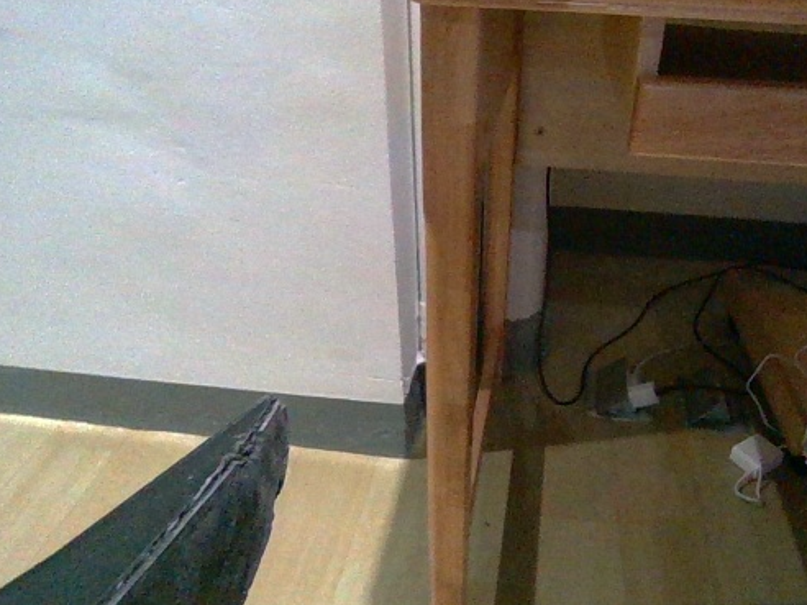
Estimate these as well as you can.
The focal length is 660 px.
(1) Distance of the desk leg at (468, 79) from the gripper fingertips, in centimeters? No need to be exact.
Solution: 35
